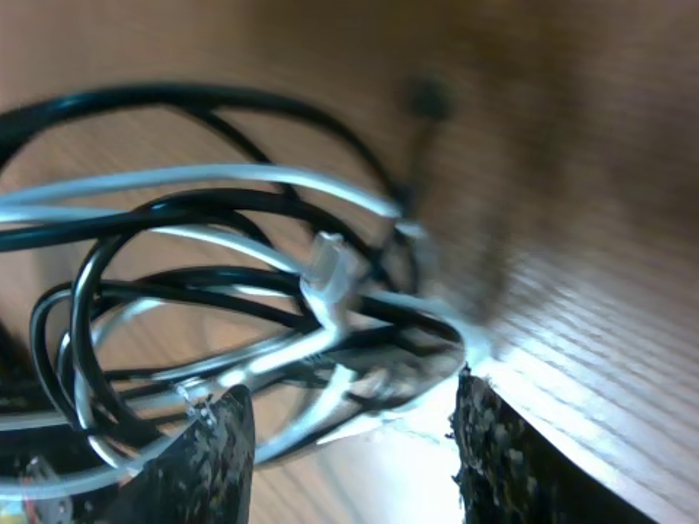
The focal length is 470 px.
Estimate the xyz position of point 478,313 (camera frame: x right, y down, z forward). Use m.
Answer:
(0.044, 0.018, 0.162)

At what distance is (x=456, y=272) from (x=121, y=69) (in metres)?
0.245

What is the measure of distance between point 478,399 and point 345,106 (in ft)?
0.437

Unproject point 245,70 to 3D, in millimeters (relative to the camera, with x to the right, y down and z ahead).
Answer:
(-49, -90, 220)

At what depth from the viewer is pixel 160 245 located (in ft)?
0.899

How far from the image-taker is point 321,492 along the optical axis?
211 millimetres

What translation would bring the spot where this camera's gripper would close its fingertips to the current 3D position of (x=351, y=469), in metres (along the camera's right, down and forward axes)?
(0.003, 0.053, 0.105)

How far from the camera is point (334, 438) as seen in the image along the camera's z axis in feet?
0.671

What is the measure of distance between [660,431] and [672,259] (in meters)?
0.049

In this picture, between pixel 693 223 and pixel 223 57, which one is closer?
pixel 693 223

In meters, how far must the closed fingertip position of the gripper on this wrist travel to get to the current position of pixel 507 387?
0.084

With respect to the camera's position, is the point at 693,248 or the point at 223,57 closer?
the point at 693,248

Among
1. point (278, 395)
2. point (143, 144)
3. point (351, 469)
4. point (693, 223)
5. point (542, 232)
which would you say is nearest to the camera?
point (693, 223)

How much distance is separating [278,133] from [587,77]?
0.125m

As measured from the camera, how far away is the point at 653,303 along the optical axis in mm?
132

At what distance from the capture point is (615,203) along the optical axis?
0.445ft

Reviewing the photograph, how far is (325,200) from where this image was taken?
0.198 metres

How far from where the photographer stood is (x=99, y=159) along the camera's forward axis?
30.8 centimetres

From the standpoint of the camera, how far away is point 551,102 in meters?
0.144

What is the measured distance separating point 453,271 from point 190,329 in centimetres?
16.2

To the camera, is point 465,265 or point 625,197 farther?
point 465,265

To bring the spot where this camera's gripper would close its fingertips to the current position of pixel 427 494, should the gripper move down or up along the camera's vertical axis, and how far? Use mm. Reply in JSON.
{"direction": "down", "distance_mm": 54}

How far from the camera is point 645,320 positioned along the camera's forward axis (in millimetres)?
134

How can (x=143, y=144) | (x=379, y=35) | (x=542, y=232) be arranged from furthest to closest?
1. (x=143, y=144)
2. (x=379, y=35)
3. (x=542, y=232)

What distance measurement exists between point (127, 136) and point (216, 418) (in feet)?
0.838

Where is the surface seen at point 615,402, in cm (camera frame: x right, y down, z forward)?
(7.8, 4.1, 14.0)

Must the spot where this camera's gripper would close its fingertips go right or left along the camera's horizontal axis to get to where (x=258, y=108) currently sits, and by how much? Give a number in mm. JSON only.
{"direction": "left", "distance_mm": 40}
